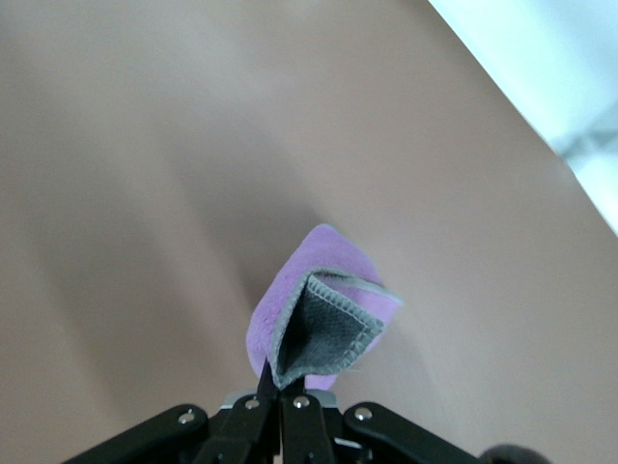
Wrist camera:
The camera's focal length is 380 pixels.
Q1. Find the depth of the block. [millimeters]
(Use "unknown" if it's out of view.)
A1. unknown

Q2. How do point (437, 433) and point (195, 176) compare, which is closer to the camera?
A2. point (437, 433)

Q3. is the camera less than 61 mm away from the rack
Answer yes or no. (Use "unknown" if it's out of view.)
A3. unknown

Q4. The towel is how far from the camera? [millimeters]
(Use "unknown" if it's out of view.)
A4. 147

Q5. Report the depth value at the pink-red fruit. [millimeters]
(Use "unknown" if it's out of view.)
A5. unknown

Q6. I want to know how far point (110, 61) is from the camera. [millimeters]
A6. 443

